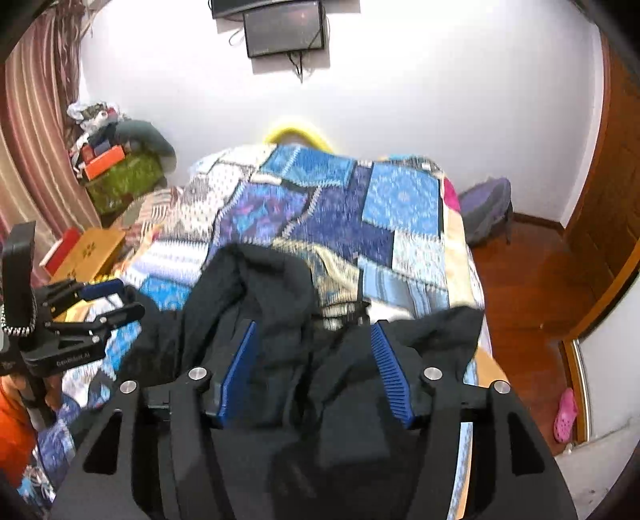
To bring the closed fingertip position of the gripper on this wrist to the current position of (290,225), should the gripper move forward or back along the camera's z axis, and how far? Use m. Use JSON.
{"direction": "forward", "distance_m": 0.329}

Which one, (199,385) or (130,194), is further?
(130,194)

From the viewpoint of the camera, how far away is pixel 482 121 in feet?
3.11

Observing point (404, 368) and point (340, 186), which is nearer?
point (404, 368)

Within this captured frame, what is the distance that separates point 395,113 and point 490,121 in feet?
1.89

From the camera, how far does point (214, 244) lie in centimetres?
52.3

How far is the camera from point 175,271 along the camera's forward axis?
50.8 cm

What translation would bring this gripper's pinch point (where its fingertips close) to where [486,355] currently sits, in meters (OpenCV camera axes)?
(0.251, 0.095, 0.143)

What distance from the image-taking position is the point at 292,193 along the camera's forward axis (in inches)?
23.06

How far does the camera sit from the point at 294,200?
57.5cm

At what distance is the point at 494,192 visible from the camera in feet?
3.26

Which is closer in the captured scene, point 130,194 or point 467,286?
point 467,286

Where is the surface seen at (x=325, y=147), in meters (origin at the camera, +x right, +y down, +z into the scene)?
(0.074, -0.646, 1.257)

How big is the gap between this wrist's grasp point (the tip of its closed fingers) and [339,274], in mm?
248

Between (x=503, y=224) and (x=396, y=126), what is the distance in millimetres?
856

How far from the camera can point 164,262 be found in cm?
53.1

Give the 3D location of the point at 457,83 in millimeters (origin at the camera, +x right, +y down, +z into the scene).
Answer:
(750, -933, 840)

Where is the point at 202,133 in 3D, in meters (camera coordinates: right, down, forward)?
(-0.678, -0.814, 1.263)

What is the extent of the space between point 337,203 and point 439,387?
1.779 feet

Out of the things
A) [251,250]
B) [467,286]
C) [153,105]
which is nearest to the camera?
[251,250]

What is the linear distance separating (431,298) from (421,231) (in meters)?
0.20

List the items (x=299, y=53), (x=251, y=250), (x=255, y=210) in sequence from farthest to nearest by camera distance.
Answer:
(x=299, y=53) → (x=255, y=210) → (x=251, y=250)

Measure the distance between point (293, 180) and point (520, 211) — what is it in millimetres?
1688

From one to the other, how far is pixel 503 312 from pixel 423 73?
1.21m

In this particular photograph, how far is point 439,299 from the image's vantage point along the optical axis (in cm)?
41.0

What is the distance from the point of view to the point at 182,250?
53.7cm

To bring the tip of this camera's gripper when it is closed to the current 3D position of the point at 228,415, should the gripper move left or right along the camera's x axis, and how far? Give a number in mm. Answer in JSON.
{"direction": "left", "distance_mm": 27}
